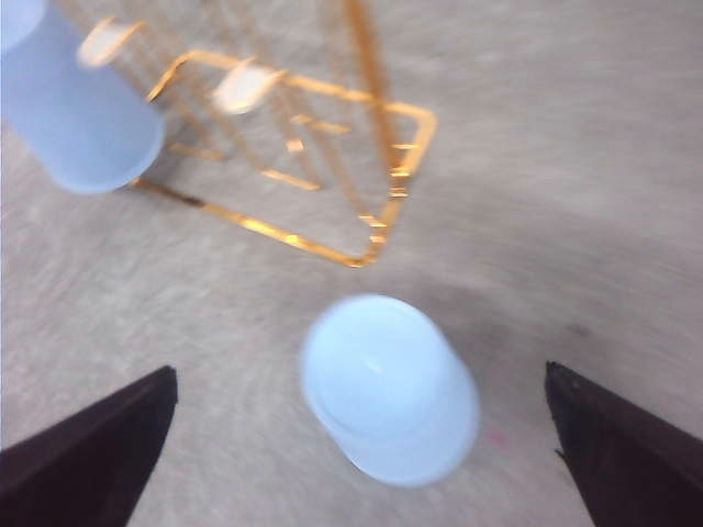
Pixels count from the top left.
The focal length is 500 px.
<question>What's the distance to the surface at [157, 45] from the camera position? Use cm. Number only.</question>
<answer>43.5</answer>
<question>distance camera the surface at [330, 194]
Use cm. Number only.</question>
<answer>34.8</answer>
<question>how far is the surface at [525, 123] from the surface at [562, 27] in real life
Use cm. Number only.</question>
<answer>9.0</answer>
<question>Determine whether the surface at [278, 347] is positioned farther from the camera than the surface at [562, 27]. Yes or no?</question>
<answer>No</answer>
<question>What depth would a depth sensor at the camera report for the surface at [525, 179]? Use cm. Number only.</question>
<answer>32.8</answer>
<question>Work out how far the surface at [651, 91] is from the camera's viewpoint. Use cm. Number only.</question>
<answer>33.8</answer>
